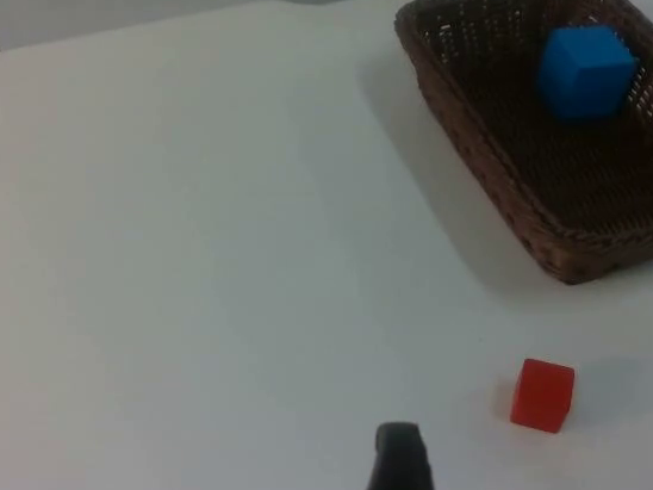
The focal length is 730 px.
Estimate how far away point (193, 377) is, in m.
0.477
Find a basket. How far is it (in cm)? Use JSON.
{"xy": [495, 152], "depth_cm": 50.6}
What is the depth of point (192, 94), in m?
0.668
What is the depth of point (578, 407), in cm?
45.8
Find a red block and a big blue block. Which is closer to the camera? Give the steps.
Red block: at (542, 396), depth ≈ 43.2 cm
Big blue block: at (584, 70), depth ≈ 57.1 cm
Comparison: 43.2 < 57.1
Closer to the camera: red block
